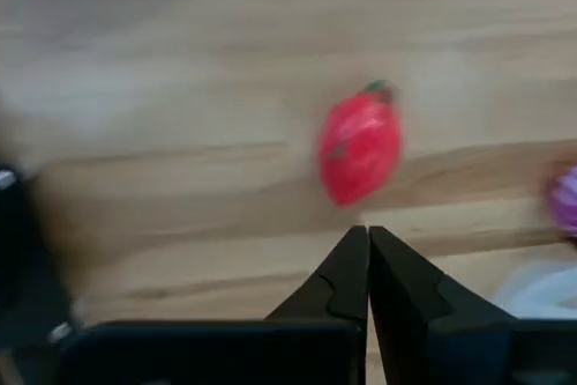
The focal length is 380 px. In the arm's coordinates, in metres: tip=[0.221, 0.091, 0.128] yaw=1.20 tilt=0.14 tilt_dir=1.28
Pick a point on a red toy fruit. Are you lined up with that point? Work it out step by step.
Red toy fruit: at (361, 134)
Spot straight below the gripper: (333, 152)
Offset right in the image: about 0.016 m
Offset up in the image: about 0.009 m
Image right, in the arm's axes = (cos(yaw), sin(yaw)) = (cos(1.20), sin(1.20)) = (0.362, 0.932)
Image up, in the arm's axes = (-sin(yaw), cos(yaw)) = (-0.932, 0.362)
Move = offset right * image right + offset up * image up = 0.016 * (0.362, 0.932) + 0.009 * (-0.932, 0.362) = (-0.003, 0.018) m
New position = tip + move = (0.221, 0.091) + (-0.003, 0.018) = (0.218, 0.109) m
Length of the move = sqrt((-0.003)^2 + 0.018^2) = 0.018 m
Lined up (within 0.02 m)? 0.018 < 0.02, so yes
